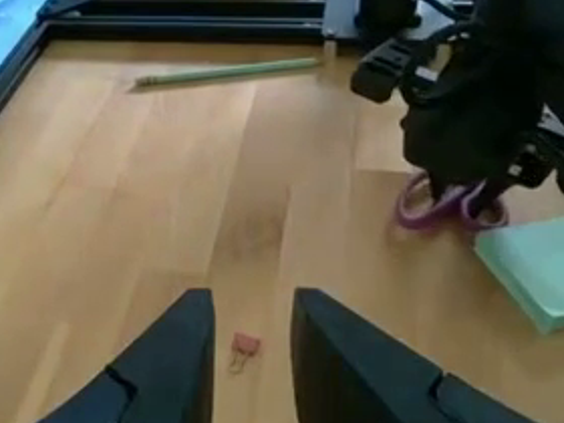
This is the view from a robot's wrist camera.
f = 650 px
How far from the camera would you say the spot at pixel (369, 311) is, in millimeters? Leave out the unit. 433
What's nearer the camera in this picture, the spot at pixel (428, 228) or the spot at pixel (79, 1)? spot at pixel (428, 228)
the depth at the spot at pixel (127, 129), in millimeters? Leave out the unit. 576
